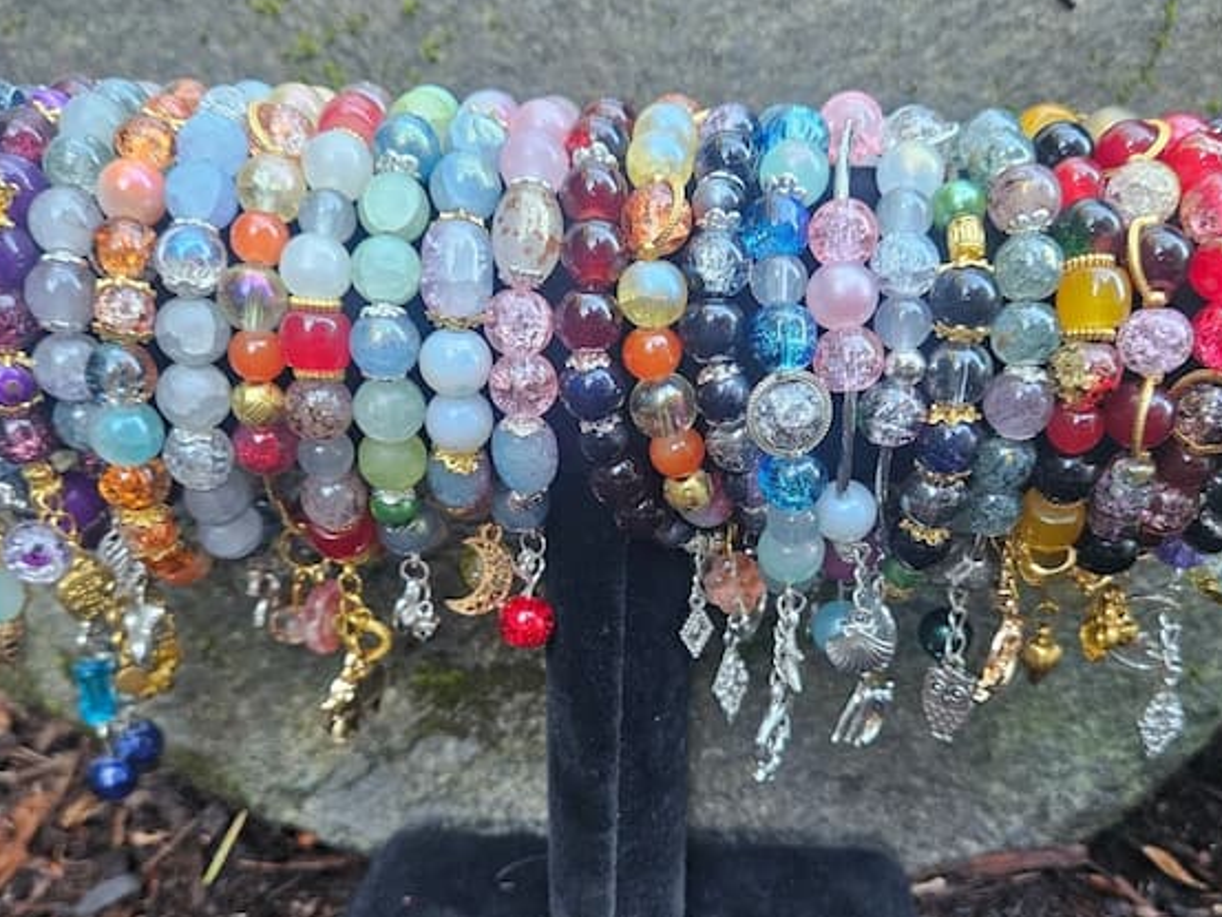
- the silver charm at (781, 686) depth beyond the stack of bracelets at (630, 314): 4.7 centimeters
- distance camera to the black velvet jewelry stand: 34.8 centimeters
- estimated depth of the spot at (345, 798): 40.5 centimeters
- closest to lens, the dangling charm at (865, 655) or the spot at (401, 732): the dangling charm at (865, 655)
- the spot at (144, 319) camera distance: 28.5 centimeters
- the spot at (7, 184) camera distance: 28.2 centimeters
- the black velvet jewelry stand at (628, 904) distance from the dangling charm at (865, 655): 8.2 centimeters
